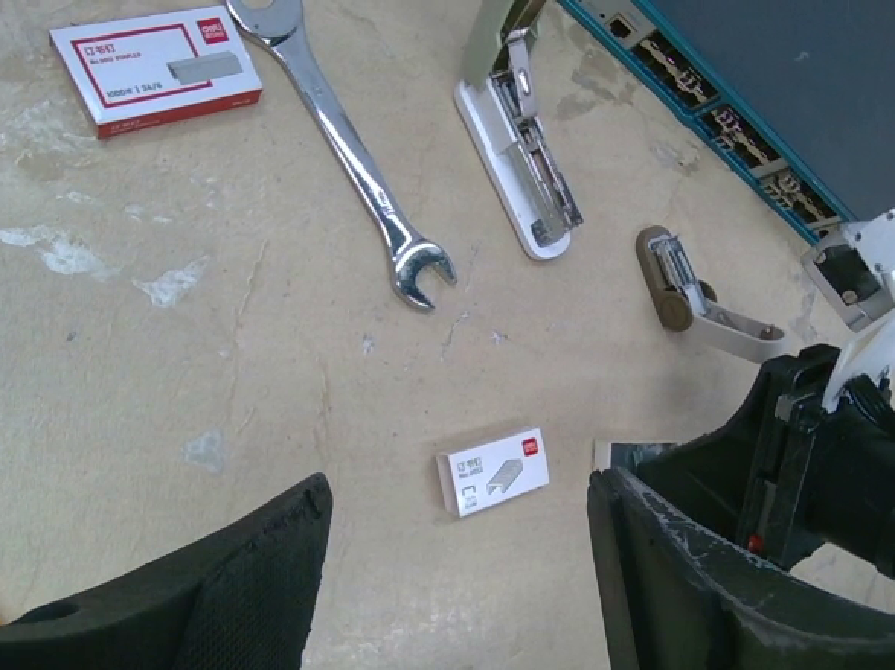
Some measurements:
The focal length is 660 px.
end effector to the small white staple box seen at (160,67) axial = 18.4 centimeters
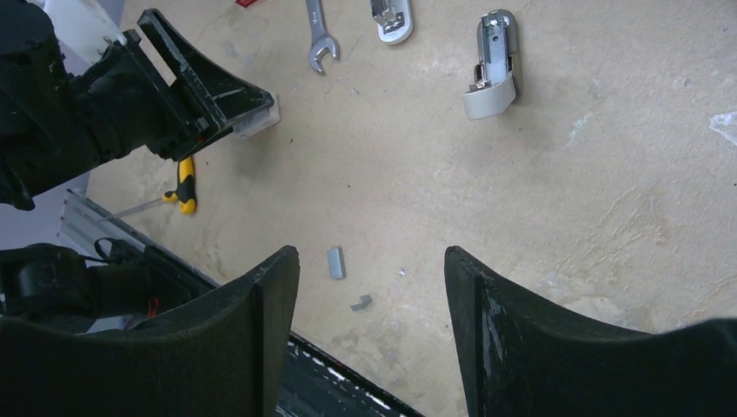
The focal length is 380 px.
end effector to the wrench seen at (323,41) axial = 26.5 centimeters
